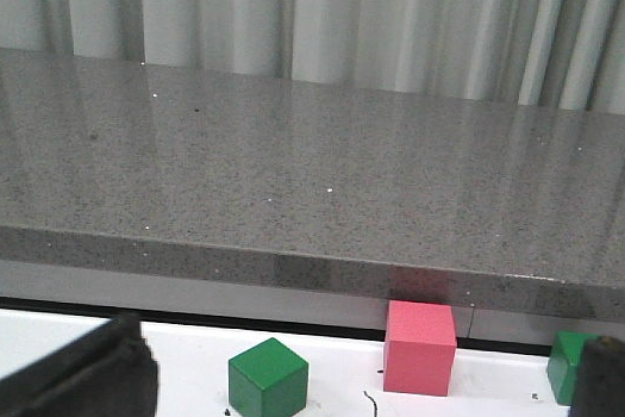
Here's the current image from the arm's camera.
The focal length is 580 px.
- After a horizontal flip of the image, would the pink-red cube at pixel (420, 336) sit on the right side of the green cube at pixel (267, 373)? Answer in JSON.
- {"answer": "no"}
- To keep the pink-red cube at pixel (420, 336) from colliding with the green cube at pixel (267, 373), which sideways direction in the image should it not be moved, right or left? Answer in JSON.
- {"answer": "left"}
